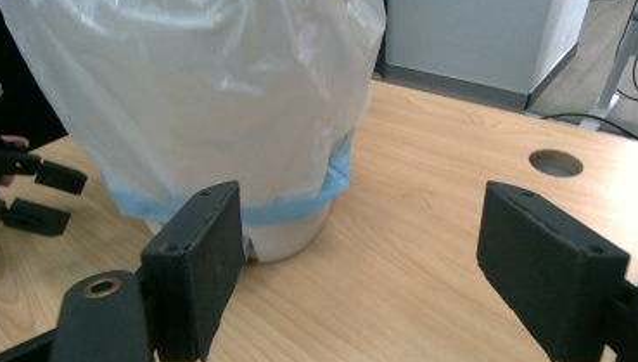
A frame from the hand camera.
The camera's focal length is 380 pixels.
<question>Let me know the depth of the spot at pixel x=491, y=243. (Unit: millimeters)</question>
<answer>94 mm</answer>
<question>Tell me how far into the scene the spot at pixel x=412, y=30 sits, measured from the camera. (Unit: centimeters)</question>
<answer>185 cm</answer>
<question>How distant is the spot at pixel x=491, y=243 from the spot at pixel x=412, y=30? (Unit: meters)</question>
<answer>1.96 m</answer>
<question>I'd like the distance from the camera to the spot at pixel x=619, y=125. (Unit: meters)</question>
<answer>1.50 m</answer>
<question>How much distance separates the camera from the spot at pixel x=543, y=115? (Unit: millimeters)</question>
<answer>1611 mm</answer>
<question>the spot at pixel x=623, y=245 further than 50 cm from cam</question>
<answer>no</answer>
